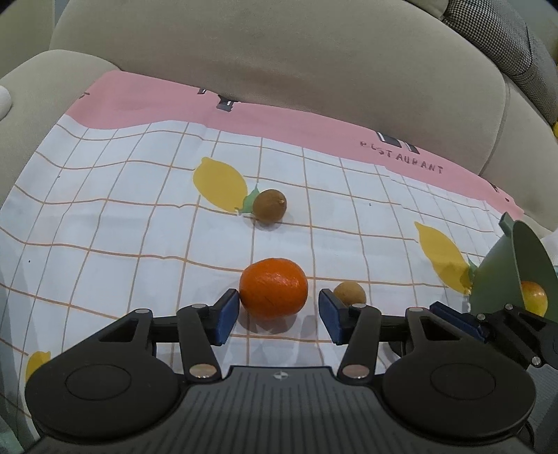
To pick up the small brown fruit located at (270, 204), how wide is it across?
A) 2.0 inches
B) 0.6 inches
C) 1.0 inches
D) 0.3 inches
C
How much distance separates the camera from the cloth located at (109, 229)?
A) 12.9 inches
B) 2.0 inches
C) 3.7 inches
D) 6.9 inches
D
